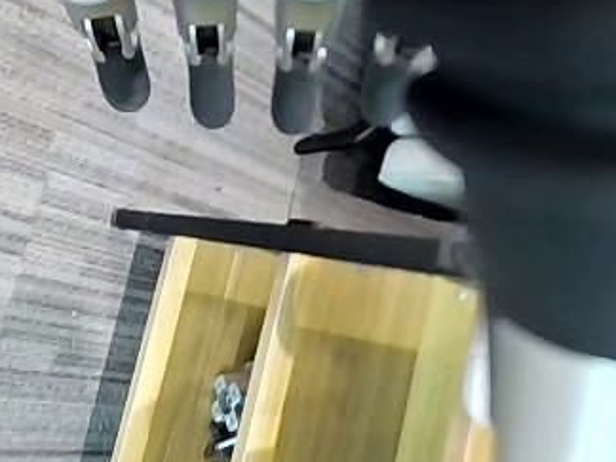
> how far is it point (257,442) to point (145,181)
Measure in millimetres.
~365 millimetres
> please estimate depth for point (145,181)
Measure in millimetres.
~739 millimetres
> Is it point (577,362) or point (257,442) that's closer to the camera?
point (577,362)
